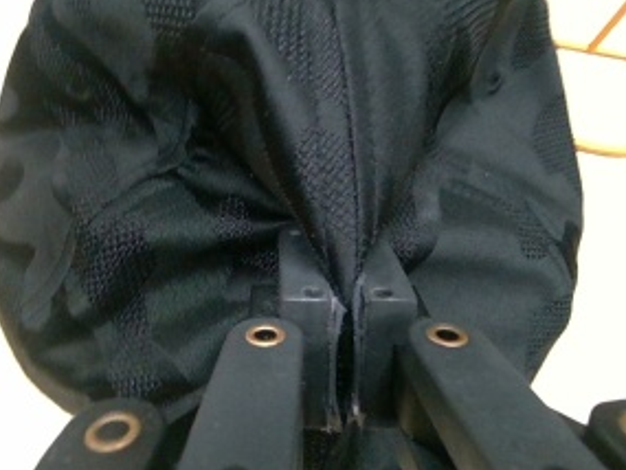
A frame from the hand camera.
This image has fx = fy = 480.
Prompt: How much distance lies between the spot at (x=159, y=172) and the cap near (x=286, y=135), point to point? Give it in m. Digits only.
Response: 0.045

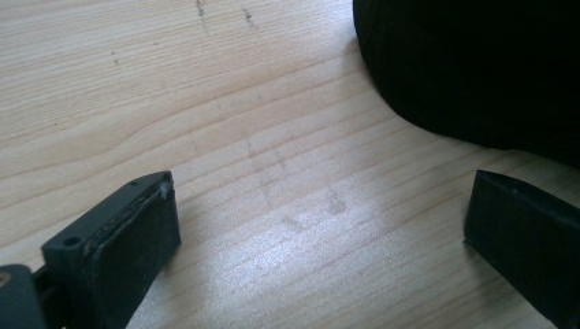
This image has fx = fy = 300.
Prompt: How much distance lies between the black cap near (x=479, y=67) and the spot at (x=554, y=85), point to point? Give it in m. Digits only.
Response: 0.019

